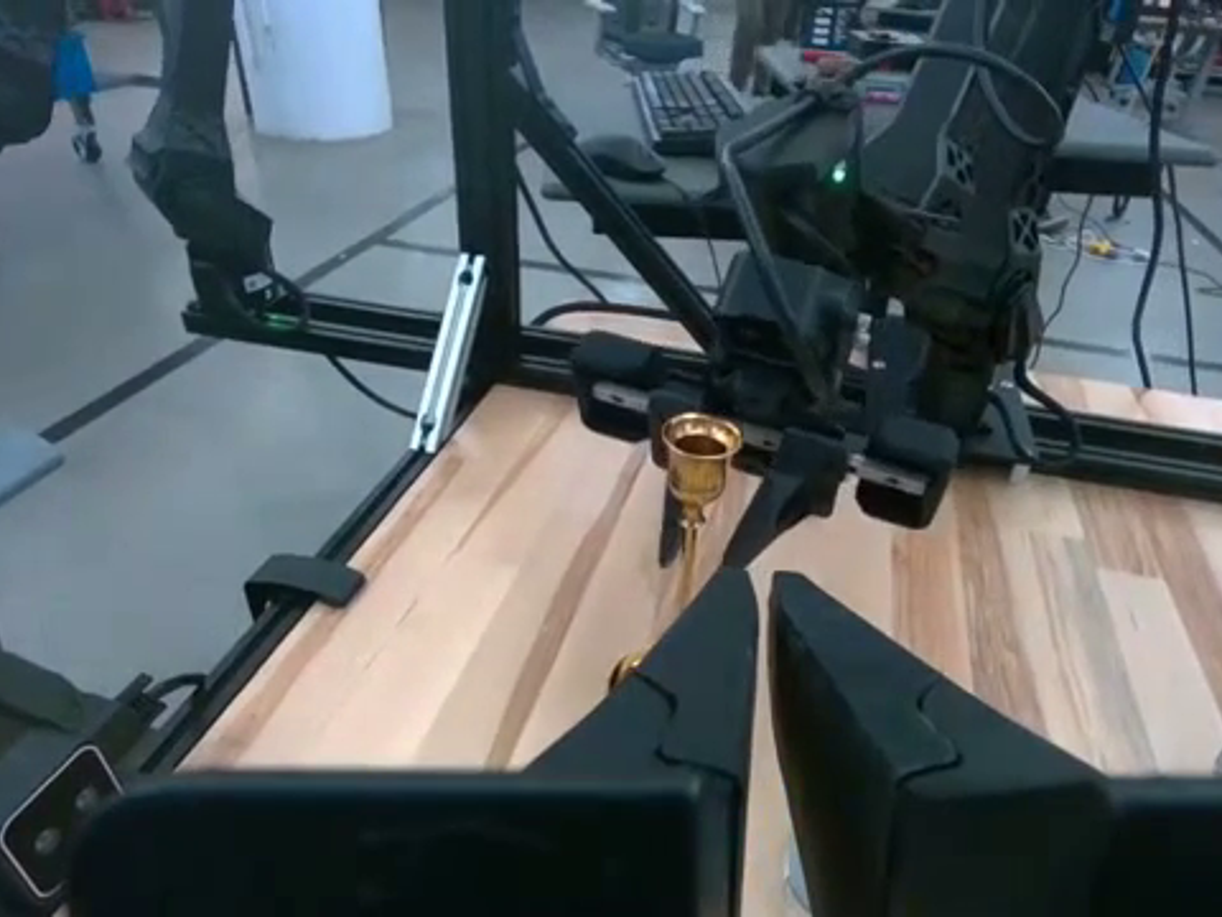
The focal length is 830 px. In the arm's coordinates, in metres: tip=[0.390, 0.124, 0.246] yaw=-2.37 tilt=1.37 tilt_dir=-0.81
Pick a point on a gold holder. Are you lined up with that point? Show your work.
Gold holder: at (701, 441)
Where the gripper would land if it went straight down: below the picture
Error right in the picture: about 0.001 m
Error up in the picture: about 0.209 m
Picture right, in the arm's axes = (cos(yaw), sin(yaw)) = (cos(-2.37), sin(-2.37)) = (-0.717, -0.697)
Picture up, in the arm's axes = (-sin(yaw), cos(yaw)) = (0.697, -0.717)
Move = error right * picture right + error up * picture up = 0.001 * (-0.717, -0.697) + 0.209 * (0.697, -0.717) = (0.145, -0.151) m
Target = tip + move = (0.390, 0.124) + (0.145, -0.151) = (0.535, -0.027) m
Distance to move = sqrt(0.145^2 + (-0.151)^2) = 0.209 m
Lined up (within 0.02 m)? 0.209 >= 0.02, so no
